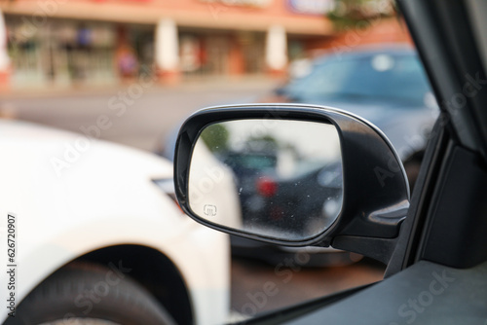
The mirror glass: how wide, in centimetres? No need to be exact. 18 cm
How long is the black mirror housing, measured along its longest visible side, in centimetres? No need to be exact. 22 cm
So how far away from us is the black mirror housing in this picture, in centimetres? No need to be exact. 68 cm
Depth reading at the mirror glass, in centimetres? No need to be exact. 84 cm
